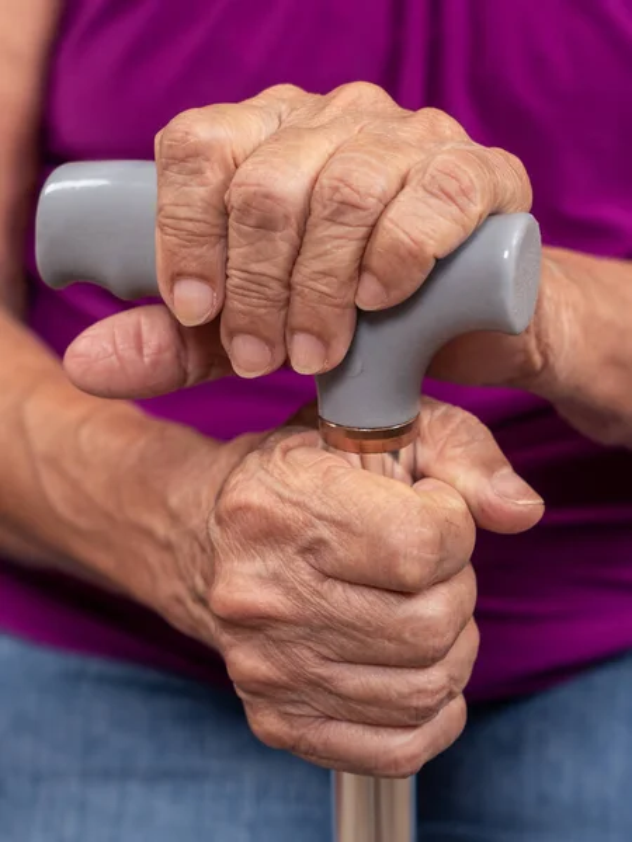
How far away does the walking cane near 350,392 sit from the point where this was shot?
approx. 43.9 cm

